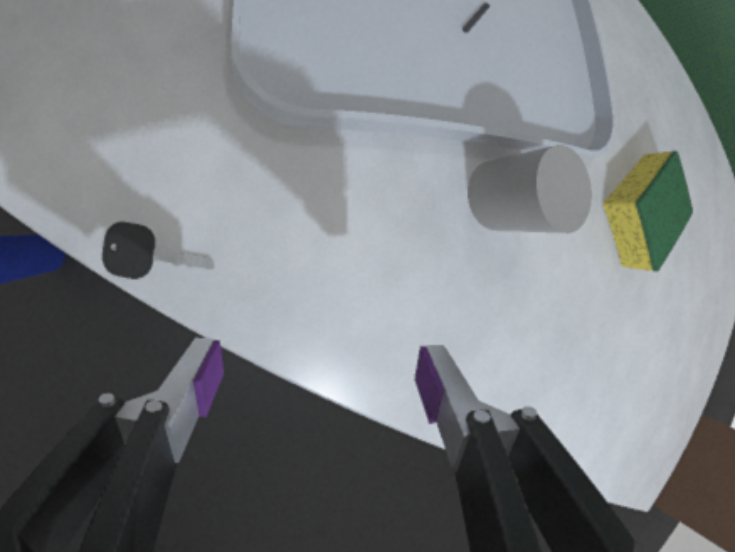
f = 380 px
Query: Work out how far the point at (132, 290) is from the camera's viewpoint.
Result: Roughly 16.6 centimetres from the viewpoint.
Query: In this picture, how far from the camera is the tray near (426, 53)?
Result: Close to 19.9 centimetres.
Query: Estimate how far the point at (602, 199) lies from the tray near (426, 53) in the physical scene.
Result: It's about 18.3 centimetres.
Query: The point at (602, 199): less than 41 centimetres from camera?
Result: yes
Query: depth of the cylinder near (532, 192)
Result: Depth: 16.8 centimetres.
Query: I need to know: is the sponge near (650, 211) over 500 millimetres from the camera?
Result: no
